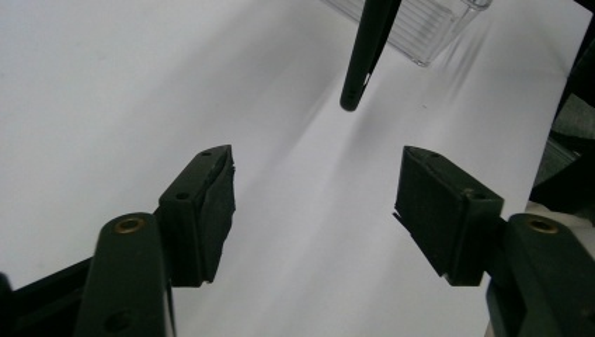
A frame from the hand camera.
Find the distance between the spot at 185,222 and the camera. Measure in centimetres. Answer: 7.1 cm
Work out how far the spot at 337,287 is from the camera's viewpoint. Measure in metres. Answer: 0.210 m
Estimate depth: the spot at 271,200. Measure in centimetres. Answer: 22.2 cm
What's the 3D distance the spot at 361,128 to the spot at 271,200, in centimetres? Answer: 10.1 cm
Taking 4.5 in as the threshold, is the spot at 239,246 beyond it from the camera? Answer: Yes
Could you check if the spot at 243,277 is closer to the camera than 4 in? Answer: No
